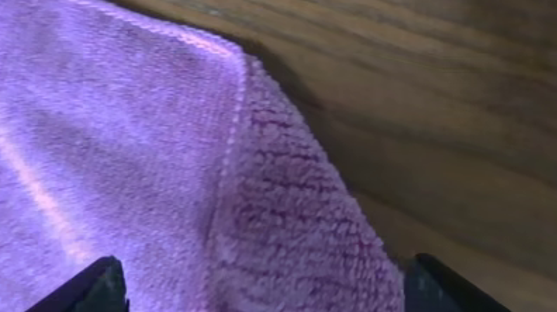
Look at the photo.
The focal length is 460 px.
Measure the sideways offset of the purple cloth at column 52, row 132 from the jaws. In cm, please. 6.2 cm left
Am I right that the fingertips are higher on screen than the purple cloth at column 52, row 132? no
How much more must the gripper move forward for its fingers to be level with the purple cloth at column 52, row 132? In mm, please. approx. 51 mm
